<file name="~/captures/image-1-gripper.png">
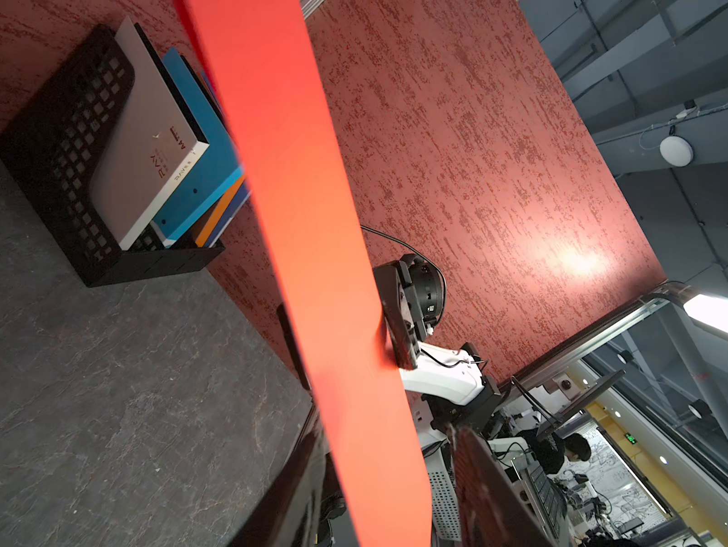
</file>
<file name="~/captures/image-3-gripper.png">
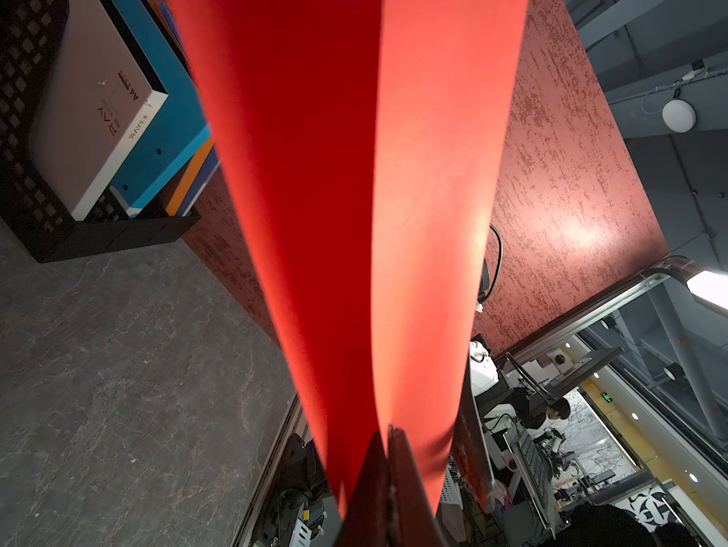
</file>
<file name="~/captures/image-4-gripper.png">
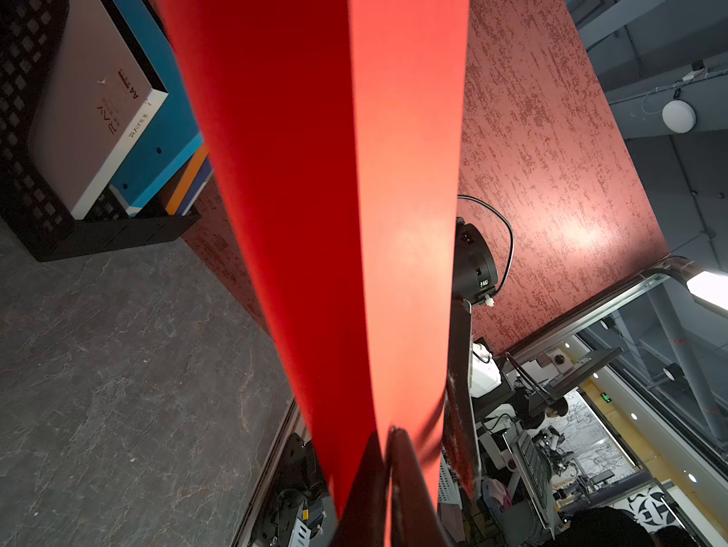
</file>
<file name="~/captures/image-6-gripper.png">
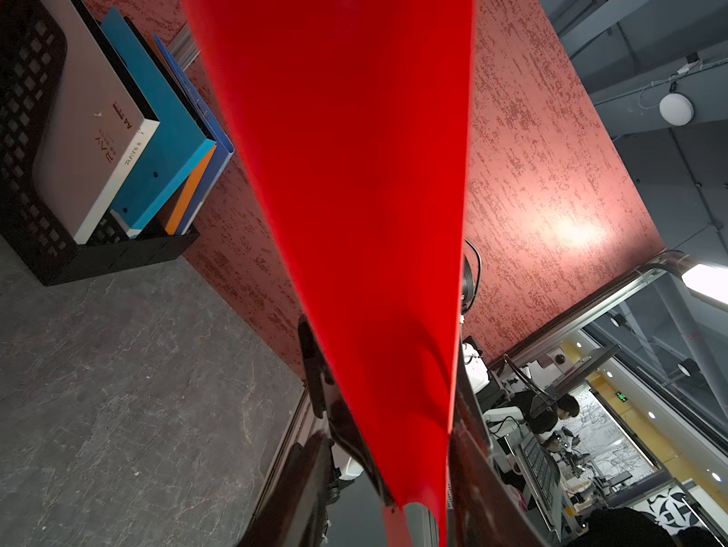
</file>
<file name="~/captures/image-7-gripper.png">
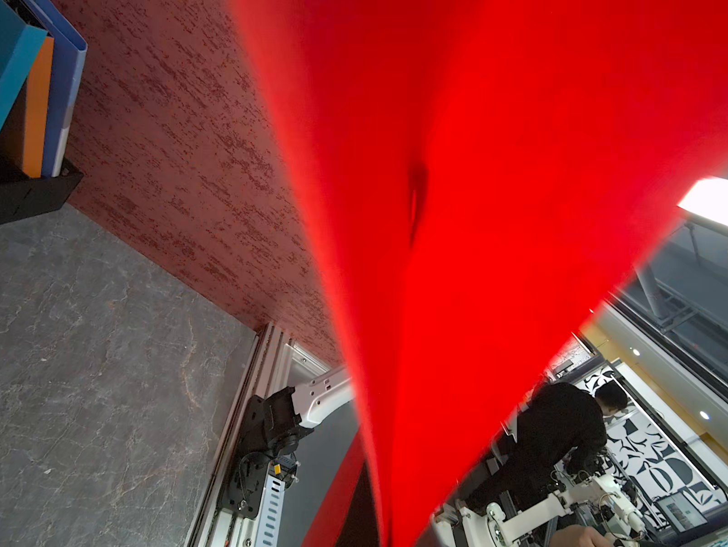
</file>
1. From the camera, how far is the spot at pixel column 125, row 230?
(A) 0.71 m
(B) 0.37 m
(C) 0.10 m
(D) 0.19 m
A
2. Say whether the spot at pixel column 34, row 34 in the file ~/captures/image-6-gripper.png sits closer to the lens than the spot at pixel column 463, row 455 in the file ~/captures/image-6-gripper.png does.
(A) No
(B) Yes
A
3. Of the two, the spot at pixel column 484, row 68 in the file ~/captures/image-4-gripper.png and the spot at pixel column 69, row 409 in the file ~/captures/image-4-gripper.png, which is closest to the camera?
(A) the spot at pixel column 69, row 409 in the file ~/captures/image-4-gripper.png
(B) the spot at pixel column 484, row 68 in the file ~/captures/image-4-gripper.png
A
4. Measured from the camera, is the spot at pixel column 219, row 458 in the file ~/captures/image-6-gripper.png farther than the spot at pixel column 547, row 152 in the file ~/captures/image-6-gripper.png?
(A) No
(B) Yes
A
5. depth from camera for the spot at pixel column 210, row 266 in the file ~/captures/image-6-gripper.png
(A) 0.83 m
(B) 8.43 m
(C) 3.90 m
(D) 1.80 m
A
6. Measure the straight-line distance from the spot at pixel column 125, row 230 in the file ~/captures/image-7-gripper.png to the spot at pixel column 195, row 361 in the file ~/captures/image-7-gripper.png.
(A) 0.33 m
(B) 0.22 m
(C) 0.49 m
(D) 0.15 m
A
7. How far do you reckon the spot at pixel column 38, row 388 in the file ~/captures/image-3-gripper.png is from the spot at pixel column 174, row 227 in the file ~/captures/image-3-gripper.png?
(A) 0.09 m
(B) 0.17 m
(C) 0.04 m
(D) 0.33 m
D
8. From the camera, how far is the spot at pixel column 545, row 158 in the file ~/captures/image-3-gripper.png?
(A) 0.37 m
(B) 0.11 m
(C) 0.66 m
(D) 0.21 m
C
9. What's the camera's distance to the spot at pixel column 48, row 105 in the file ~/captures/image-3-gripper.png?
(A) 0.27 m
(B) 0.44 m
B
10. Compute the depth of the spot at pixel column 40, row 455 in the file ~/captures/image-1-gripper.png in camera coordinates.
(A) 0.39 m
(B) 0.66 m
A
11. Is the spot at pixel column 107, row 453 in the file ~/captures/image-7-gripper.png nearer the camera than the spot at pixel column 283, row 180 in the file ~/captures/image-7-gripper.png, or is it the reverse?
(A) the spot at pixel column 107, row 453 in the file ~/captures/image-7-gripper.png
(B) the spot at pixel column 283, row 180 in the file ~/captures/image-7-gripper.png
A
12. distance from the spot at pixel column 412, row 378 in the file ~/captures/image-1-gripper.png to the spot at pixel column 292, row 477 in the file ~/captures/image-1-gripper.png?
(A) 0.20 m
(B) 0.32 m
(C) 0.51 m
B
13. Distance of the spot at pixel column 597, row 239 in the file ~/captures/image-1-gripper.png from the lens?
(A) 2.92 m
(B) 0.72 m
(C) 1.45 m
B
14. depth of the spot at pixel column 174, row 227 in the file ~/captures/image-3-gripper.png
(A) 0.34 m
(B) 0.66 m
B
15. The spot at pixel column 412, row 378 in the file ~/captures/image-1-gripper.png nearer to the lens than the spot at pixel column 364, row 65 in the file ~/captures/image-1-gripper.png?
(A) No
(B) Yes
B
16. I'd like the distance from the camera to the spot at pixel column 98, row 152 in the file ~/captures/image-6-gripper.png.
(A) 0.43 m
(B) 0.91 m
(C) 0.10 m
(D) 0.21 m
A
